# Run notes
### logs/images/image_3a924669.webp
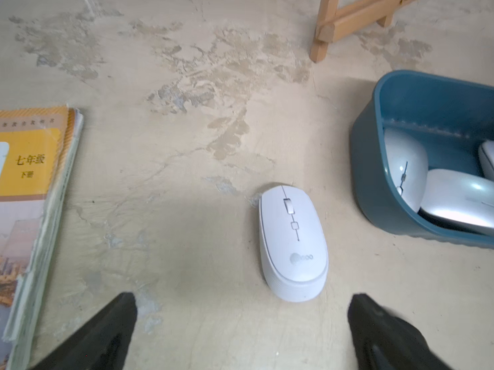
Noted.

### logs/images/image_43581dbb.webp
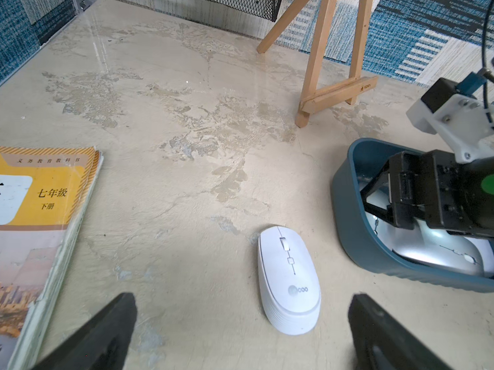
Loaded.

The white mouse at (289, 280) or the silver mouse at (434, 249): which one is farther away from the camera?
silver mouse
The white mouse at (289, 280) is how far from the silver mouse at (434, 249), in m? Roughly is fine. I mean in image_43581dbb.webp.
0.20
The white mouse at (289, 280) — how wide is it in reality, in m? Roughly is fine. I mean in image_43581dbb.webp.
0.06
